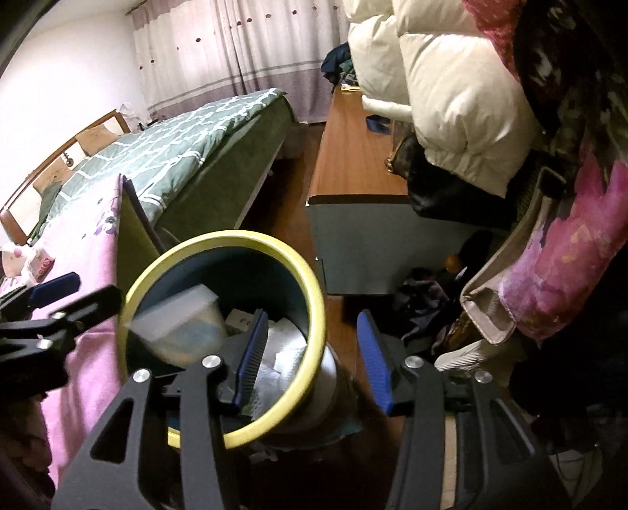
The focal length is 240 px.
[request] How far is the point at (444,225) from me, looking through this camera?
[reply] ~0.502 meters
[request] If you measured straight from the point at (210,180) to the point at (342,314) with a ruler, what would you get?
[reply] ~0.736 meters
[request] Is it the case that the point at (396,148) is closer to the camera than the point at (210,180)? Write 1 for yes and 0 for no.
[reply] 1
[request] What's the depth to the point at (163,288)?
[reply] ~0.258 meters
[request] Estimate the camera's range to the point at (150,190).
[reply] ~0.656 meters
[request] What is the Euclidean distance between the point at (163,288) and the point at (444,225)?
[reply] ~0.566 meters
